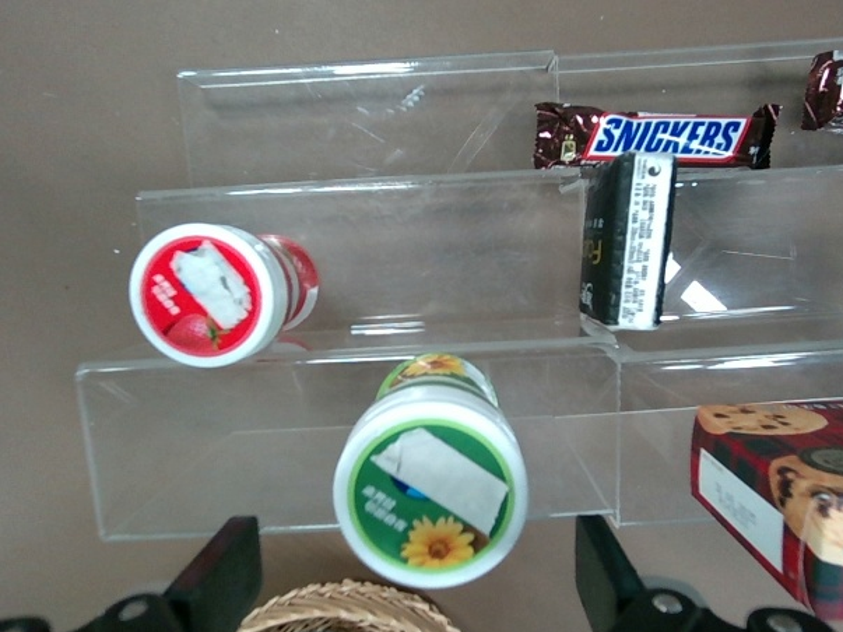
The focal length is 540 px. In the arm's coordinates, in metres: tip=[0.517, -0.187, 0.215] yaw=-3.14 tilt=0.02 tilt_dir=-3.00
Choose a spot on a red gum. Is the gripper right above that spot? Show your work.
Red gum: pixel (209, 294)
Where the gripper would land: (420, 521)
Error right in the image: about -0.078 m
Error up in the image: about 0.064 m
Image right, in the arm's axes = (cos(yaw), sin(yaw)) = (cos(-3.14), sin(-3.14)) = (-1.000, -0.002)
Image up, in the arm's axes = (-sin(yaw), cos(yaw)) = (0.002, -1.000)
Move = error right * image right + error up * image up = -0.078 * (-1.000, -0.002) + 0.064 * (0.002, -1.000) = (0.078, -0.064) m
Target = tip + move = (0.517, -0.187) + (0.078, -0.064) = (0.595, -0.251) m
Length of the move = sqrt(0.078^2 + (-0.064)^2) = 0.101 m
Lined up (within 0.02 m)? 0.101 >= 0.02, so no
